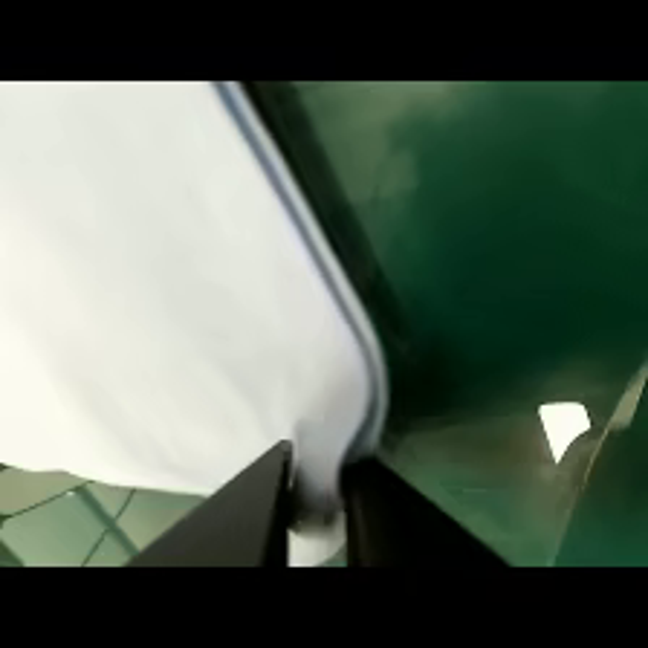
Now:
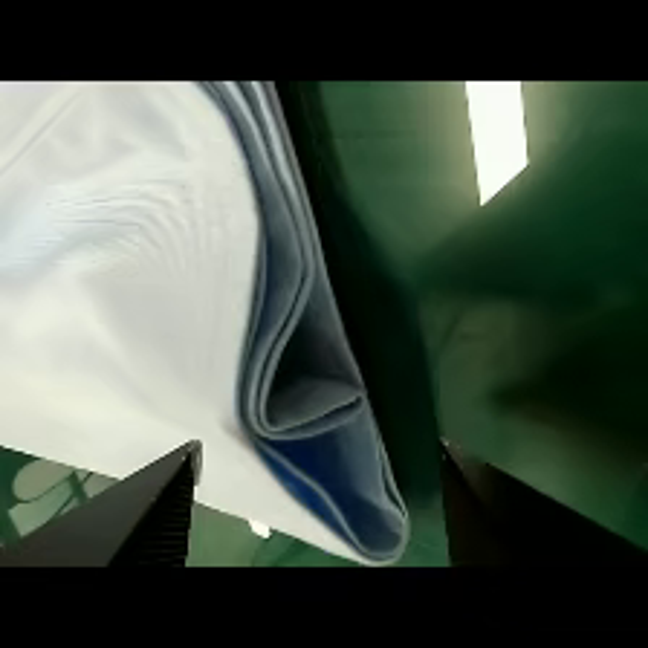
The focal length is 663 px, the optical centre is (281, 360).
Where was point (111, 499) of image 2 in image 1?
on the gripper
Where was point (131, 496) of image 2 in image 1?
on the gripper
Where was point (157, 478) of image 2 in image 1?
on the gripper
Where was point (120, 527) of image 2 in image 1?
on the gripper
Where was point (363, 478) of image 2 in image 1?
out of view
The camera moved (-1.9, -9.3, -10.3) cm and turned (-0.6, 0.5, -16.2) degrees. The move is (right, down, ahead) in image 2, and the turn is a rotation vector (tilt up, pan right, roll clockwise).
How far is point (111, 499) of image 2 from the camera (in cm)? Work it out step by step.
Same point in image 1: it moves with the camera, so can't triangulate
Depth ≈ 12.8 cm
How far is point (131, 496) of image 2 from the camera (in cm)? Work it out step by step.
Same point in image 1: it moves with the camera, so can't triangulate
Depth ≈ 13.1 cm
